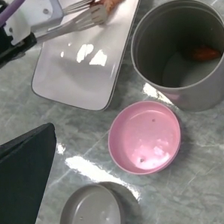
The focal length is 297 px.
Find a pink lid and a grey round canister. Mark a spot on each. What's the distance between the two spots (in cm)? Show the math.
Pink lid: at (144, 138), depth: about 45.9 cm
Grey round canister: at (182, 78), depth: about 46.1 cm
Gap across the image: about 11.0 cm
Depth gap = 46.1 - 45.9 = 0.2 cm
Distance = sqrt(gap across the image^2 + depth gap^2) = sqrt(11.0^2 + 0.2^2) = 11.0 cm
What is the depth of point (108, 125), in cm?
48.7
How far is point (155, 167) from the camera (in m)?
0.438
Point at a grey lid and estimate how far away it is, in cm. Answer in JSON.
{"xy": [90, 223], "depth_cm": 45.8}
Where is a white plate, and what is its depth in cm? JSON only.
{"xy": [83, 58], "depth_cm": 50.8}
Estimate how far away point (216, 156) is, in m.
0.432
